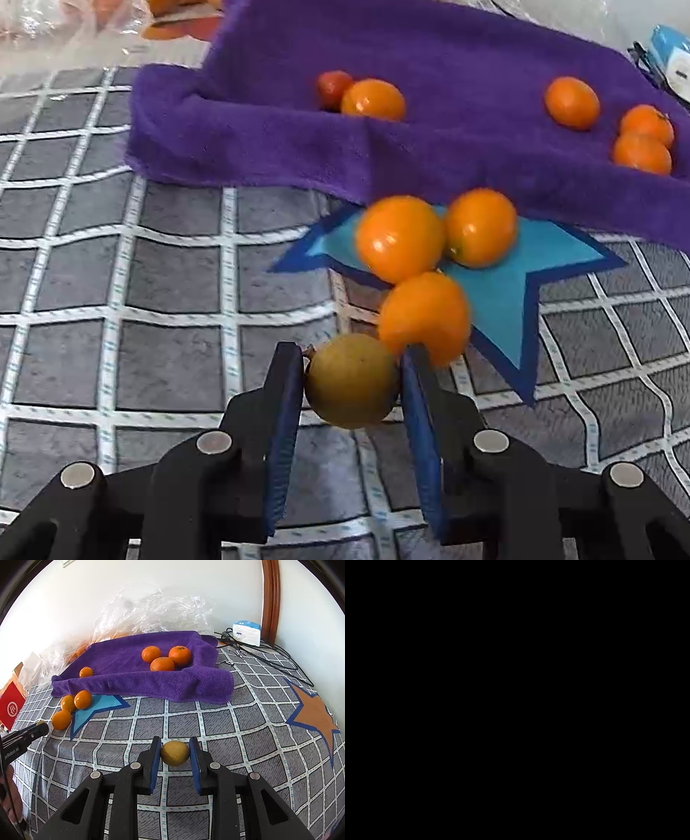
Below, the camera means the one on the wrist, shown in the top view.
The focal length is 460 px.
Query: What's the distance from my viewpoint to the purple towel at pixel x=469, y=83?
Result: About 28.9 cm.
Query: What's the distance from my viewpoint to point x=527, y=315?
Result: About 18.1 cm.
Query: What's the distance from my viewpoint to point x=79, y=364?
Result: About 13.7 cm.
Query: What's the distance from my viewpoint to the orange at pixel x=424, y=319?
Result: About 14.4 cm.
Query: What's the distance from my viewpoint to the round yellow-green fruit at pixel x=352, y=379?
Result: About 10.9 cm.
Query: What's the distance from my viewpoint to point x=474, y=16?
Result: About 31.6 cm.
